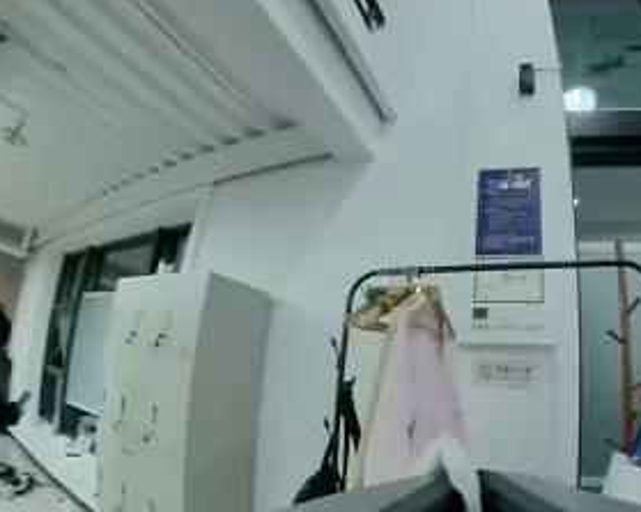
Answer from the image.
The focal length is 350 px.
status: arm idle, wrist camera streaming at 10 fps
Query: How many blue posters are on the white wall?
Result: There is one blue poster on the wall.
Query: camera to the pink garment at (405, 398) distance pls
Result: 2.7 ft
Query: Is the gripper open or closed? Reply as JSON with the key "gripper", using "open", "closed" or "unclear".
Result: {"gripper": "unclear"}
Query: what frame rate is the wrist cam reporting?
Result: 10 fps
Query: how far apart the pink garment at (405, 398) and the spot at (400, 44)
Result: 7.8 ft
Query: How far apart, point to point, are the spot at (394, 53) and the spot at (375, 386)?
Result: 7.5 ft
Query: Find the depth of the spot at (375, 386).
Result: 2.8 ft
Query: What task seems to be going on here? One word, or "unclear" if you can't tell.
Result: Unclear
